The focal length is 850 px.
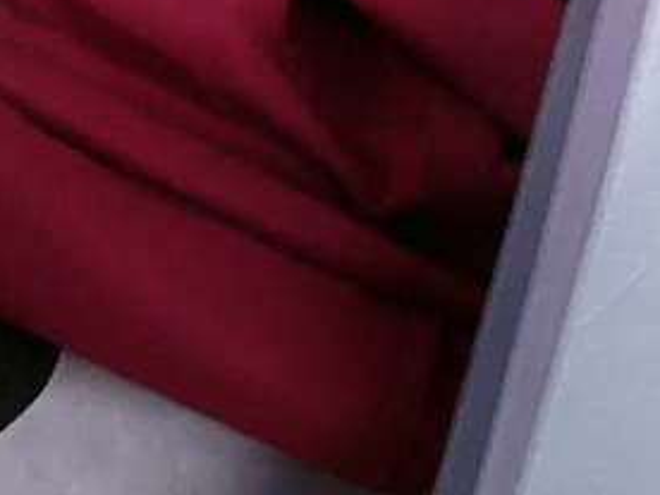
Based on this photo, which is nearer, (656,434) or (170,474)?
(656,434)

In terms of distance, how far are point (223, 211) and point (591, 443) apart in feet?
0.37

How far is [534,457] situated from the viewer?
0.405ft

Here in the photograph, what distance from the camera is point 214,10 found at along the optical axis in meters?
0.22

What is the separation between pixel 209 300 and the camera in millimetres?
189

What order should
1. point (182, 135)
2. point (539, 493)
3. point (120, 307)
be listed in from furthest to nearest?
point (182, 135)
point (120, 307)
point (539, 493)

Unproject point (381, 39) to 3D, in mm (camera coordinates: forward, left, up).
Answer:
(238, -14, 60)

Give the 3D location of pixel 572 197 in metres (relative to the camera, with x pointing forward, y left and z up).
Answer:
(0.131, -0.039, 0.008)

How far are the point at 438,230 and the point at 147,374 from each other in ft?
0.28

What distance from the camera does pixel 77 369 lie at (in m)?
0.21

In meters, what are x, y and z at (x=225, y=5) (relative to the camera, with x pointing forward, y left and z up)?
(0.219, 0.029, 0.064)

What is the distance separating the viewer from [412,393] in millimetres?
197

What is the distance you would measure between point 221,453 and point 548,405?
0.10 meters

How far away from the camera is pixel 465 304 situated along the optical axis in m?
0.21

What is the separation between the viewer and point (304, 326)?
7.68 inches

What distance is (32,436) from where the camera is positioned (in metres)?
0.20

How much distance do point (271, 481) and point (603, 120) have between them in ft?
0.40

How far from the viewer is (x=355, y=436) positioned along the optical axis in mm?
191

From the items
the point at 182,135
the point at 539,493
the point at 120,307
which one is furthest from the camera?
the point at 182,135

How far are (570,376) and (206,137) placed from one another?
0.411 feet

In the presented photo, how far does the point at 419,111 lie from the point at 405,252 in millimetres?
41

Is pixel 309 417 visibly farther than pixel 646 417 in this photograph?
Yes

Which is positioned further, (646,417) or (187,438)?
(187,438)
